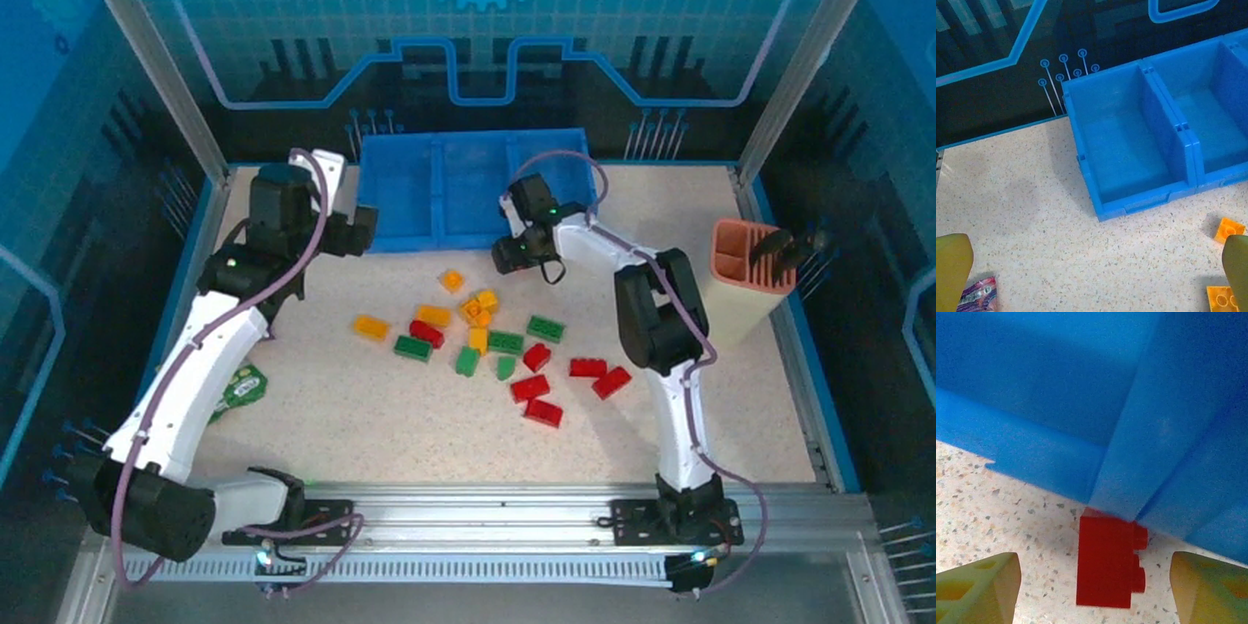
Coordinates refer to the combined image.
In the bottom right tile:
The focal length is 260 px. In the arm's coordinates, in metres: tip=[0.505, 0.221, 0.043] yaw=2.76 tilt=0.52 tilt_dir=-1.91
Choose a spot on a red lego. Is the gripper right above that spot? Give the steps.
Red lego: at (1106, 563)
Where the gripper would land: (1094, 564)
Gap right in the picture ≈ 0.004 m
Gap up in the picture ≈ 0.001 m
Picture right, in the arm's axes = (cos(yaw), sin(yaw)) = (cos(2.76), sin(2.76)) = (-0.928, 0.372)
Picture up, in the arm's axes = (-sin(yaw), cos(yaw)) = (-0.372, -0.928)
Move = gap right × picture right + gap up × picture up = 0.004 × (-0.928, 0.372) + 0.001 × (-0.372, -0.928) = (-0.004, 0.001) m
Goal = tip + move = (0.505, 0.221) + (-0.004, 0.001) = (0.501, 0.222) m
Distance to move = √((-0.004)² + 0.001²) = 0.004 m
Lined up (within 0.02 m)? 0.004 < 0.02, so yes
